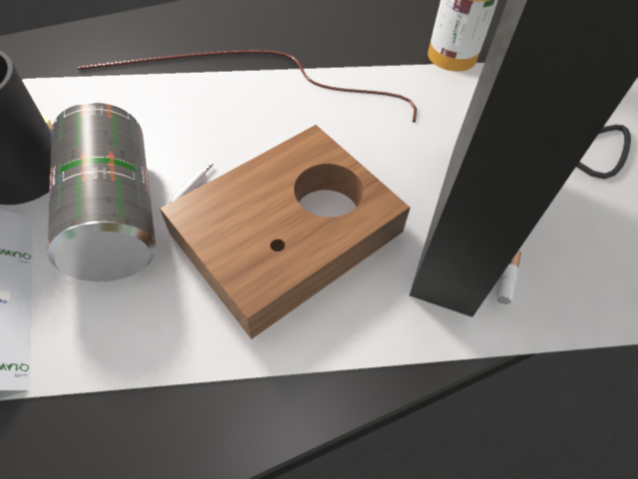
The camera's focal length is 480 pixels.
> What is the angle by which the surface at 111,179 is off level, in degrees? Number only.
27
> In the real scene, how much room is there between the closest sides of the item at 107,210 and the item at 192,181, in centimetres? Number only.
2
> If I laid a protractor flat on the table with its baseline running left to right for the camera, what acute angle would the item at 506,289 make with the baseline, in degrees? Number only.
68
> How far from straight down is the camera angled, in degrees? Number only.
34
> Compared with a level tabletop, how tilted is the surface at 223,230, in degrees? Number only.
0
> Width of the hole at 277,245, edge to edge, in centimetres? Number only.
1
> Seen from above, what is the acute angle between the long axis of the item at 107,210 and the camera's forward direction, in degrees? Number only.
18
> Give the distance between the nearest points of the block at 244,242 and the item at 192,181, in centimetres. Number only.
2
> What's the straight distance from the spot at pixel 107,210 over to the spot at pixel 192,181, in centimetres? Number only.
10
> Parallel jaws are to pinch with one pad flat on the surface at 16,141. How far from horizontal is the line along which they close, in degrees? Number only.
0
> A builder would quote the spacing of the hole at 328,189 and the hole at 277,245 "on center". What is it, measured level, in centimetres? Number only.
6
